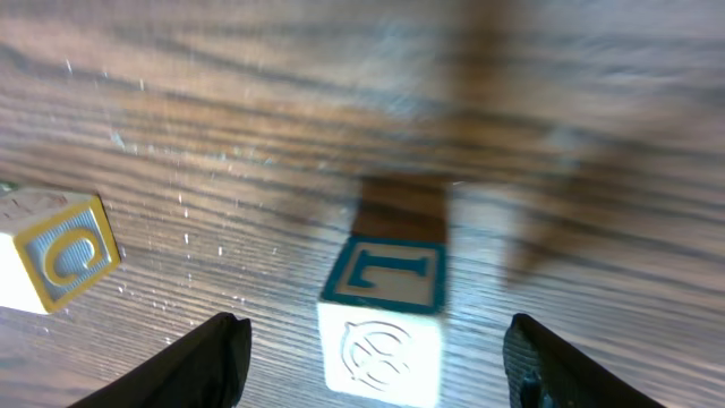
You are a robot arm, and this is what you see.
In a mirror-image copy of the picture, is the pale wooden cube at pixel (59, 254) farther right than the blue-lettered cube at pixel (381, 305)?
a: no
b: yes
b
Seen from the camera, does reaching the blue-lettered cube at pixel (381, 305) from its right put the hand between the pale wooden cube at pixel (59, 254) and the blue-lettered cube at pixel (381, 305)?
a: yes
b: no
b
